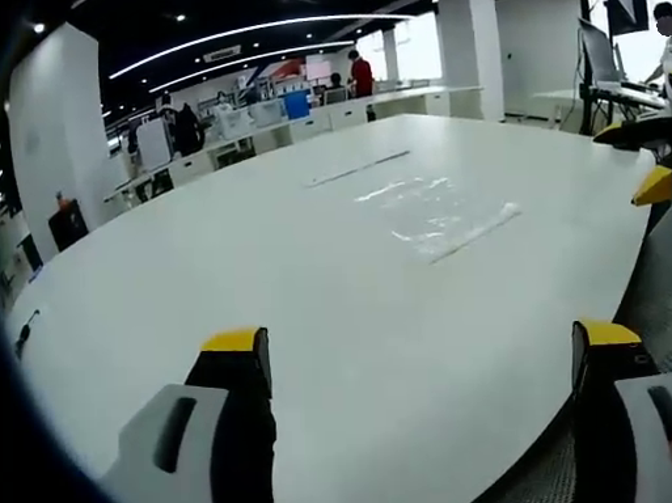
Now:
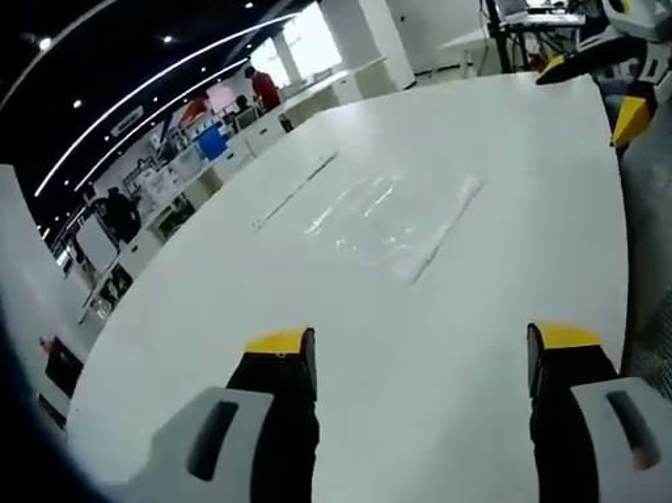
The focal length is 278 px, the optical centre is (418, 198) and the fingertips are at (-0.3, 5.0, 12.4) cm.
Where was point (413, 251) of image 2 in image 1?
[445, 240]
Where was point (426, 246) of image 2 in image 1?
[458, 240]
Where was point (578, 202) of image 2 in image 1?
[595, 252]
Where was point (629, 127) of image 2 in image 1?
[652, 190]
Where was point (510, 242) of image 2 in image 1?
[525, 261]
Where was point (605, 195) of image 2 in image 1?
[619, 255]
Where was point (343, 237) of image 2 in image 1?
[388, 214]
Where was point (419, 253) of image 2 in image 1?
[448, 243]
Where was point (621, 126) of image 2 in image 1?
[644, 187]
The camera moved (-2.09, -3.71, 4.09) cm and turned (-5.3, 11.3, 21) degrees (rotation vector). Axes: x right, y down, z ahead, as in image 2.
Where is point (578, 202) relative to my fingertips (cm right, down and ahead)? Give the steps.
Match in image 1: (595, 252)
Lens distortion: too large to triangulate
Depth ~ 27.1 cm
Right of the camera ~ 17.7 cm
Down from the camera ~ 0.4 cm
Offset = (right, down, depth) - fingertips = (17.7, 0.4, 27.1) - (-0.3, 5.0, 12.4) = (18.0, -4.6, 14.7) cm
Is that point where the fingertips would close? no
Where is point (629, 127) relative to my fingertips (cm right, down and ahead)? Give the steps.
Match in image 1: (652, 190)
Lens distortion: too large to triangulate
Depth ~ 17.0 cm
Right of the camera ~ 16.9 cm
Down from the camera ~ -5.7 cm
Offset = (right, down, depth) - fingertips = (16.9, -5.7, 17.0) - (-0.3, 5.0, 12.4) = (17.2, -10.7, 4.6) cm
Is that point where the fingertips would close? no
